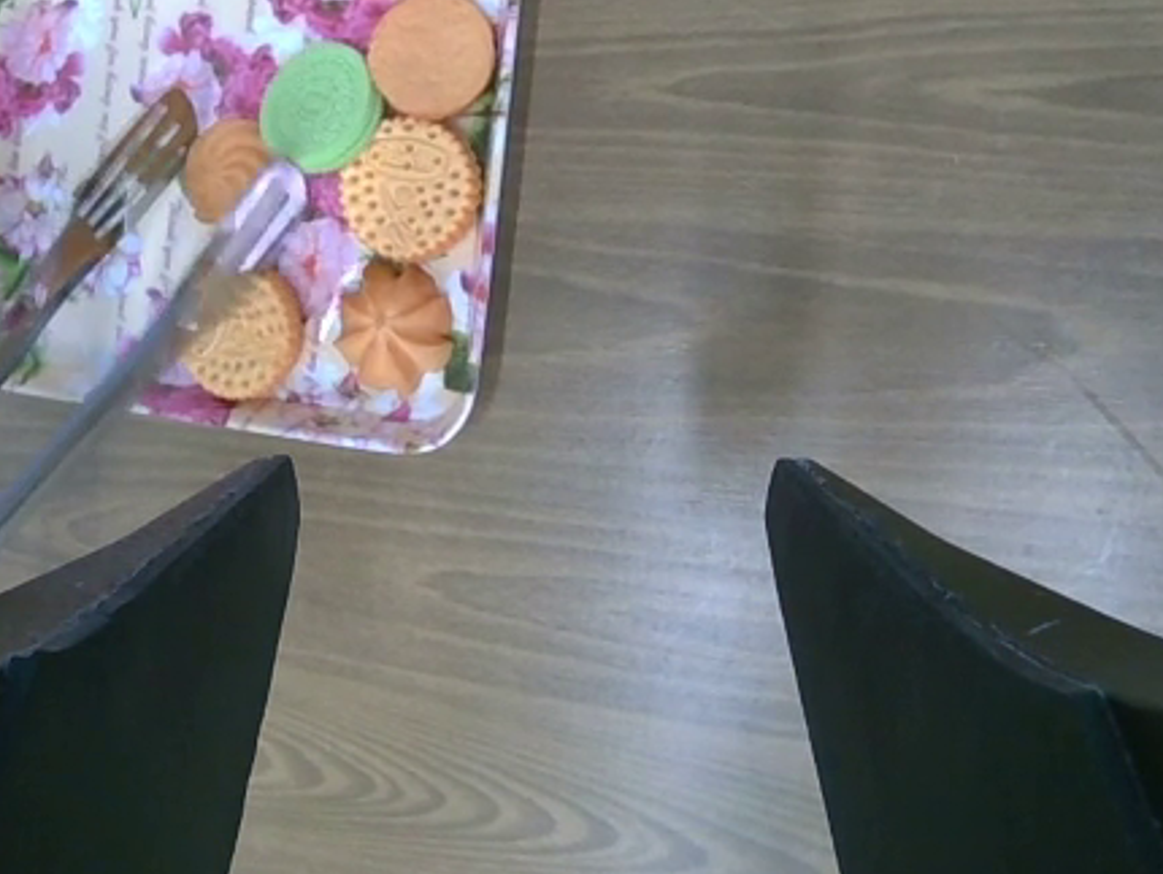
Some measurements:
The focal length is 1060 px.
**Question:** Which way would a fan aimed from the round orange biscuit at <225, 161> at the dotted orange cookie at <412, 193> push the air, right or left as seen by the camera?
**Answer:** Right

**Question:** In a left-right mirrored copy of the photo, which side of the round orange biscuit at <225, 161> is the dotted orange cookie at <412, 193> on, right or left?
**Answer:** Left

